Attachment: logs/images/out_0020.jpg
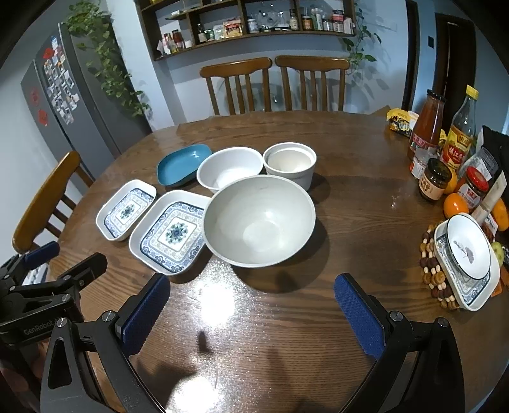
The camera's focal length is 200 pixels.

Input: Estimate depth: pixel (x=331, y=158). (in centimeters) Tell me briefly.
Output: It's about 37.6 cm away.
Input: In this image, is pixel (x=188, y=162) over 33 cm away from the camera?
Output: yep
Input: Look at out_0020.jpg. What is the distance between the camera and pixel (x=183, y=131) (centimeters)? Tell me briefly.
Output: 57.5 cm from the camera.
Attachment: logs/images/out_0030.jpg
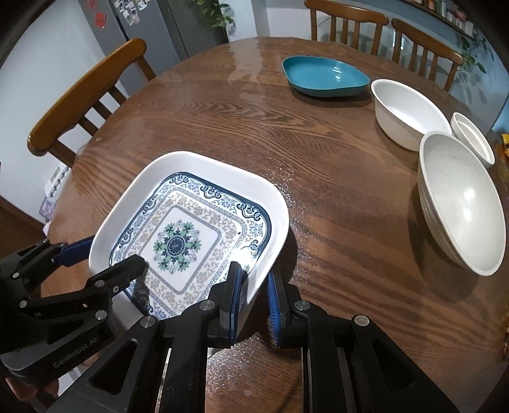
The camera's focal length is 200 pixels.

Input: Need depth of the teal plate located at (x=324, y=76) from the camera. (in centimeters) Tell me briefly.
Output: That's 24.6 cm.
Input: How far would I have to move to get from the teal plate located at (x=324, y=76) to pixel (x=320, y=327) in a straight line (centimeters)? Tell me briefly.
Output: It comes to 34.4 cm.
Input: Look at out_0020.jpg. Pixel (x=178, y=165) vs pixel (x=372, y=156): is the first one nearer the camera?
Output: nope
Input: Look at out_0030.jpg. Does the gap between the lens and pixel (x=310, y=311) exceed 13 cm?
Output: nope
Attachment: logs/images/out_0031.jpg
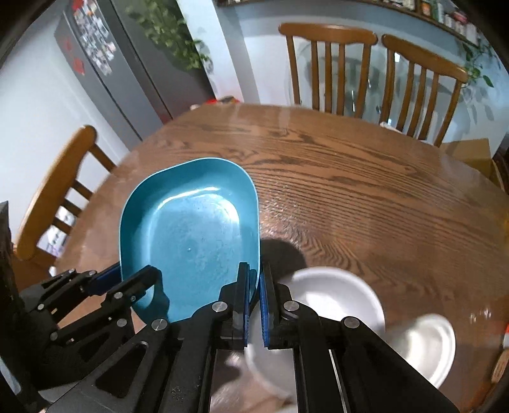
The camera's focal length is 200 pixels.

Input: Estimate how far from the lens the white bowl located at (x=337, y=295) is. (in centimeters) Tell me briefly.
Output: It's 16.2 cm away.
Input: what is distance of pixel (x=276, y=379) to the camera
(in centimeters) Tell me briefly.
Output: The depth is 13.0 cm.
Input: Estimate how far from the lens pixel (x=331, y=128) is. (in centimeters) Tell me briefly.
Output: It's about 30.3 cm away.
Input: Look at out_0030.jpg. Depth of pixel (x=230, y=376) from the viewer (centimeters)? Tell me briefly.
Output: Approximately 11.5 cm.
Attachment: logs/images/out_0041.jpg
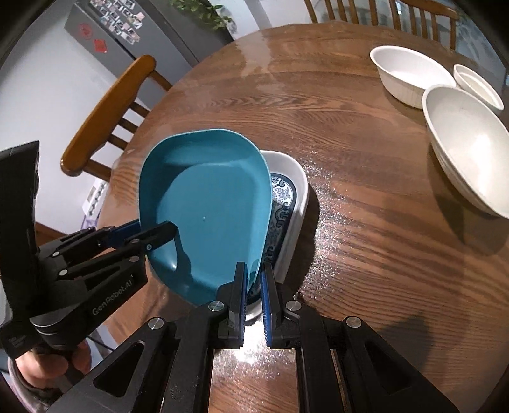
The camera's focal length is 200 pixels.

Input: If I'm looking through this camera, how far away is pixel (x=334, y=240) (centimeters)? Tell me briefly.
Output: The camera is 14.8 cm from pixel (x=334, y=240).
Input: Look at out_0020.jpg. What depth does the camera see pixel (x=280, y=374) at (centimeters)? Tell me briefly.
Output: Close to 16.6 cm.
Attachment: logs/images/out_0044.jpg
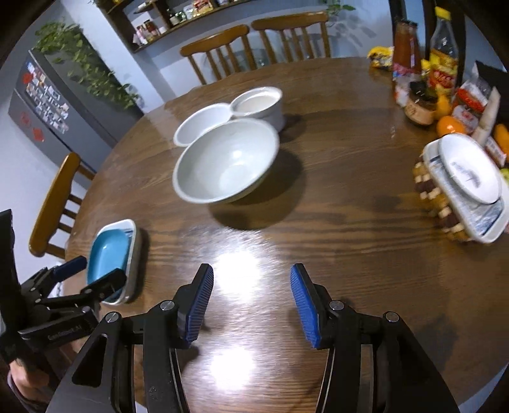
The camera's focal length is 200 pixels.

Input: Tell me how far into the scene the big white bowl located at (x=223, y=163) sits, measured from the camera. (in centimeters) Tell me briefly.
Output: It's 28.7 cm away.
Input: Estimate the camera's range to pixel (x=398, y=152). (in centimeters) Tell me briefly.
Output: It's 21.8 cm away.
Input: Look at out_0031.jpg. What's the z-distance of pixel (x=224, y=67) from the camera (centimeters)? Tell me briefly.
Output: Around 92.7 cm.
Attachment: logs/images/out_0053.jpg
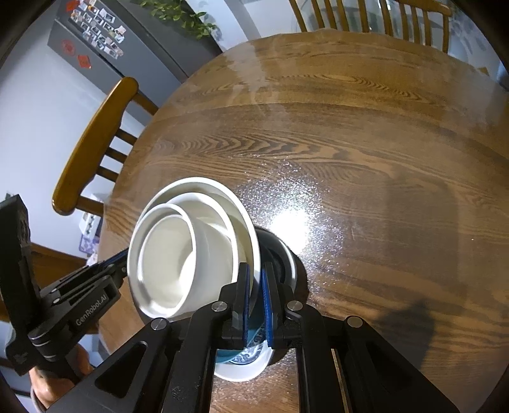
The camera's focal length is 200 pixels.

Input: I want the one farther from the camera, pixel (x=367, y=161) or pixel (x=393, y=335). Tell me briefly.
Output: Pixel (x=367, y=161) is deeper.
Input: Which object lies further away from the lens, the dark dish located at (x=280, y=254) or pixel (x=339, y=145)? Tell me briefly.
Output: The more distant is pixel (x=339, y=145).
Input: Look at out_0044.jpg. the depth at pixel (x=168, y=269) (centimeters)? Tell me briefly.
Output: Estimated at 24.9 cm.
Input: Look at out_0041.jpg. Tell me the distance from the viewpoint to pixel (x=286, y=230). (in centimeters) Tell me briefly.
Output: About 15.1 cm from the camera.
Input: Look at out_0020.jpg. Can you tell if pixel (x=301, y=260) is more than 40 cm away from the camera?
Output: nope
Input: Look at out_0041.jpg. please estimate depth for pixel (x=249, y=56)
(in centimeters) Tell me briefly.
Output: Estimated at 32.5 cm.
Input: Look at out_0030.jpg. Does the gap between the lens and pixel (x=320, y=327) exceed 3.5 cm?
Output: yep
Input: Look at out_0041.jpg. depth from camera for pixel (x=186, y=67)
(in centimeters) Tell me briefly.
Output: Somewhere near 88.0 cm.
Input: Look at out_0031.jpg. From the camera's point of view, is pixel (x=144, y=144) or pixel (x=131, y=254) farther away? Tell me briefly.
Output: That would be pixel (x=144, y=144).
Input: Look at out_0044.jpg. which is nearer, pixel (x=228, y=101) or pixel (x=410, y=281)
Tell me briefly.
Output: Pixel (x=410, y=281), by the look of it.
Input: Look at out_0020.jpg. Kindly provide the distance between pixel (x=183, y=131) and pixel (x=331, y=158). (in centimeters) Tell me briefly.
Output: Around 46.9 cm.
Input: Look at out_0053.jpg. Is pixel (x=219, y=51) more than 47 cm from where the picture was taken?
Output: yep
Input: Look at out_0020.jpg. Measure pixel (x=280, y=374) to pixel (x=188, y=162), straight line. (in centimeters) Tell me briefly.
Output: It comes to 44.9 cm.
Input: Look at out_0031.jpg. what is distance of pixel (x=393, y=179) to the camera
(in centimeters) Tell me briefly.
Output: I'd estimate 23.0 cm.
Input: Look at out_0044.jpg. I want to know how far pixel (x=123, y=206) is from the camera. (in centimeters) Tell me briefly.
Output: Looks like 36.2 cm.
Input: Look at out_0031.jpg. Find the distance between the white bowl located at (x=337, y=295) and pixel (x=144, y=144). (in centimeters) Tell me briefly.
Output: Straight line: 51.1 cm.
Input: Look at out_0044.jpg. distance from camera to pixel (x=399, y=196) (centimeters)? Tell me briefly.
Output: Depth: 19.3 cm.
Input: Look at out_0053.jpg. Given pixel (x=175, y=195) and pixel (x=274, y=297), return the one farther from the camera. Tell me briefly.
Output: Probably pixel (x=175, y=195).
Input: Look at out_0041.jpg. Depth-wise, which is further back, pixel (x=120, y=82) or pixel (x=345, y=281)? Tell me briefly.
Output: Pixel (x=120, y=82) is further away.
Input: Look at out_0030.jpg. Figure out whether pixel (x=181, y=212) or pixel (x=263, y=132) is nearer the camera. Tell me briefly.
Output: The closer one is pixel (x=181, y=212).
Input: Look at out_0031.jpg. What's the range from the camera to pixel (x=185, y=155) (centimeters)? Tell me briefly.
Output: About 35.0 cm.
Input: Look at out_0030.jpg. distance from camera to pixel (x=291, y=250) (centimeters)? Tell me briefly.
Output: About 15.1 cm from the camera.
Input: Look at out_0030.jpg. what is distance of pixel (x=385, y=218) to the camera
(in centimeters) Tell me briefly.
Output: Somewhere near 14.8 cm.
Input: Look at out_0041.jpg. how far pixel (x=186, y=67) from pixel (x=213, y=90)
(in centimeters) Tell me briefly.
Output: Just about 93.9 cm.
